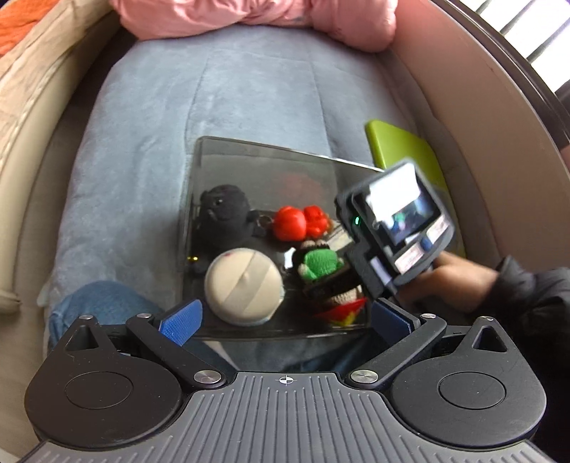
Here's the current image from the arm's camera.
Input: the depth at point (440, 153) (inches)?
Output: roughly 23.1 inches
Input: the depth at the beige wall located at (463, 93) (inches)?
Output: roughly 20.2 inches
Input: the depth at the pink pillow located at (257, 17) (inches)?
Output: roughly 22.7 inches
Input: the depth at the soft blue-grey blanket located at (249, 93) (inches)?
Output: roughly 19.8 inches
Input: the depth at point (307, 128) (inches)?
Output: roughly 20.4 inches
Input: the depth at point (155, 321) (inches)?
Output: roughly 3.6 inches
